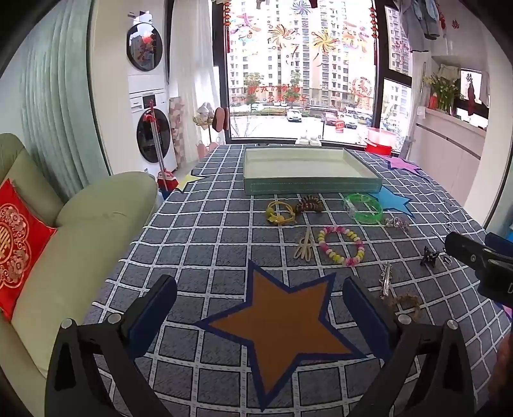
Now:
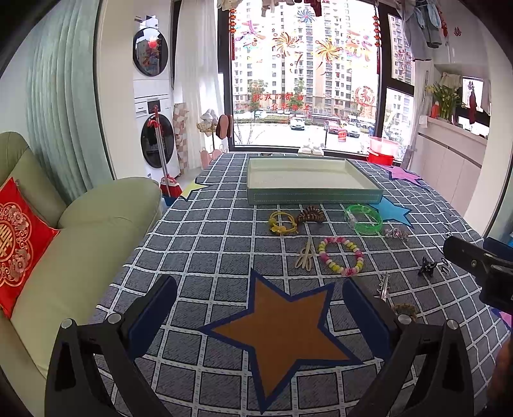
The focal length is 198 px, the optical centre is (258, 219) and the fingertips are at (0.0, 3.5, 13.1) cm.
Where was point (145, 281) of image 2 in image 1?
[141, 275]
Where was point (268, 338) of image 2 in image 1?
[267, 332]
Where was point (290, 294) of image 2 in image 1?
[289, 285]
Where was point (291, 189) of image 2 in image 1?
[289, 178]
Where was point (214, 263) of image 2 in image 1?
[210, 255]
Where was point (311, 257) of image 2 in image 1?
[311, 247]
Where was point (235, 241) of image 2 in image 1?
[232, 231]
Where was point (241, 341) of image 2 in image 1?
[239, 335]
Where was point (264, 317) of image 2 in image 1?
[263, 310]
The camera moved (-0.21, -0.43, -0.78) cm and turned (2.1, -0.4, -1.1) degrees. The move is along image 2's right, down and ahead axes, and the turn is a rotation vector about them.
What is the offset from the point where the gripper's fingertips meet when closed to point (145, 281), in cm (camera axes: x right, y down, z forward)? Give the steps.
In image 1: (141, 275)
Lens distortion: too large to triangulate
Depth ≈ 22.0 cm
Right of the camera ≈ -14.8 cm
Down from the camera ≈ 8.1 cm
Offset = (right, down, depth) - fingertips = (-14.8, 8.1, 22.0) - (0.0, 3.5, 13.1) = (-14.8, 4.6, 8.9) cm
Between the fingers? no
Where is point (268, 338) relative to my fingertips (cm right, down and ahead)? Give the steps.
In image 1: (267, 332)
Lens distortion: too large to triangulate
Depth ≈ 16.6 cm
Right of the camera ≈ 1.0 cm
Down from the camera ≈ 11.5 cm
Offset = (right, down, depth) - fingertips = (1.0, 11.5, 16.6) - (0.0, 3.5, 13.1) = (1.0, 8.0, 3.5) cm
Between the fingers? no
